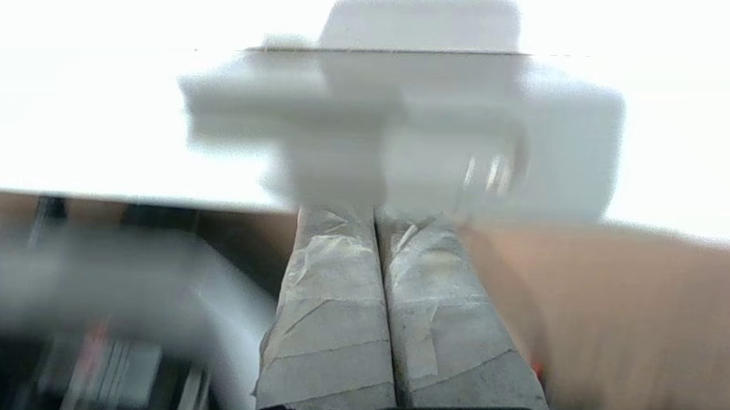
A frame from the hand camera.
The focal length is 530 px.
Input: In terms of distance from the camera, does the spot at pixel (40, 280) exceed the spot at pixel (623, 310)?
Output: no
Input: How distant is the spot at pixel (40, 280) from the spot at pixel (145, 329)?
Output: It comes to 11.7 centimeters.
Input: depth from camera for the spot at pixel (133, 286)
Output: That's 49.6 centimeters.
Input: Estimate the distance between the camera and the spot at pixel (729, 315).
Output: Approximately 68.6 centimeters.
